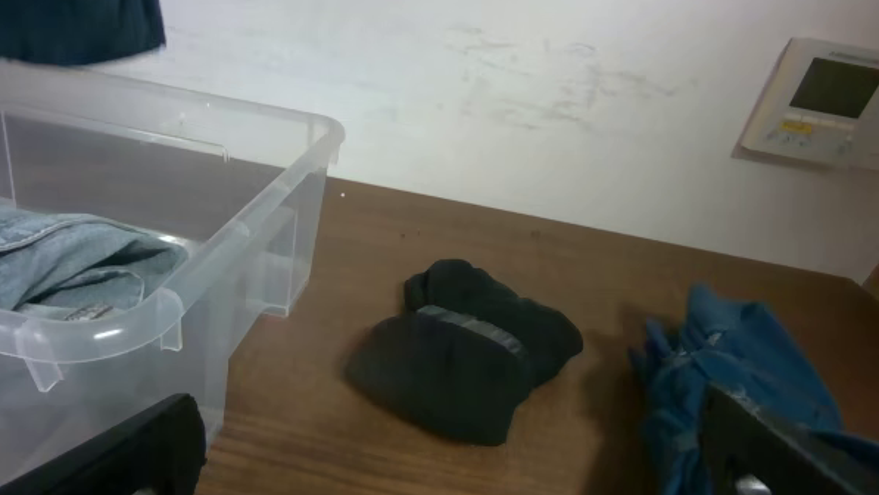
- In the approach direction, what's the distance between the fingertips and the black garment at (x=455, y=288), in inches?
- 10 in.
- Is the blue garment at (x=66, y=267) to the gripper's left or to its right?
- Left.
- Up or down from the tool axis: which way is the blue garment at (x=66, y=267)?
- Down.
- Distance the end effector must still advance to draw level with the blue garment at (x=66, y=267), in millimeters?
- 222 mm.
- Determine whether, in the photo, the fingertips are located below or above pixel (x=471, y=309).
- Below.
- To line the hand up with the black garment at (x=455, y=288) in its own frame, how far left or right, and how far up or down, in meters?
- Right: 0.02 m and down: 0.12 m.
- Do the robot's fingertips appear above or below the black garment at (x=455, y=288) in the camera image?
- Below.
